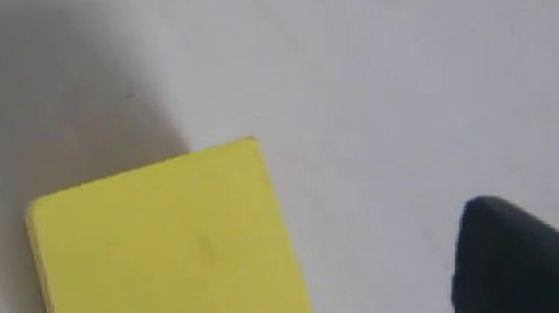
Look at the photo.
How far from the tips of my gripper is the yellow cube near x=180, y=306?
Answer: I estimate 6.2 cm.
